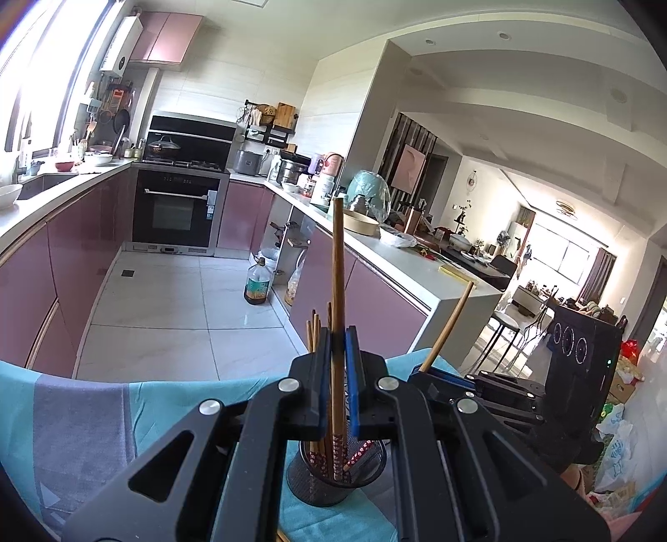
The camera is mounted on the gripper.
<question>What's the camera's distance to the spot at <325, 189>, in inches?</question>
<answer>Estimated at 68.2 in.</answer>
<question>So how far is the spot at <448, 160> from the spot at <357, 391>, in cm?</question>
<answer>They're about 483.0 cm apart.</answer>
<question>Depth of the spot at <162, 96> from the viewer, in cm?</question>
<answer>That's 166.3 cm.</answer>
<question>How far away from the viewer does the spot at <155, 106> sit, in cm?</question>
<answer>About 167.9 cm from the camera.</answer>
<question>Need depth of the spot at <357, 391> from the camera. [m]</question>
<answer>I'd estimate 0.078 m.</answer>
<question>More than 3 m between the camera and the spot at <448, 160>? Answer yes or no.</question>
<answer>Yes</answer>
